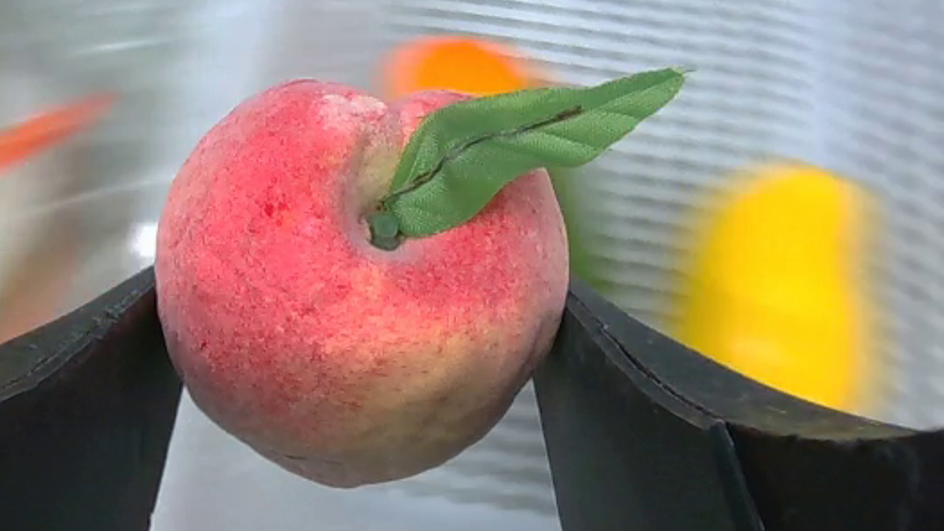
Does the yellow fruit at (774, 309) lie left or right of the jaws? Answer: That's right.
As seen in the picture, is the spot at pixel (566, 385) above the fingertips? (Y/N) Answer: N.
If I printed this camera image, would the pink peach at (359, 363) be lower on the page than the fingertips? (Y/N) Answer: Y.
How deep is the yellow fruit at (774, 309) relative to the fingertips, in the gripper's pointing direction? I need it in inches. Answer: The yellow fruit at (774, 309) is 1.2 in ahead.
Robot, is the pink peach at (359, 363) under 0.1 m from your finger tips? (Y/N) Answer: Y
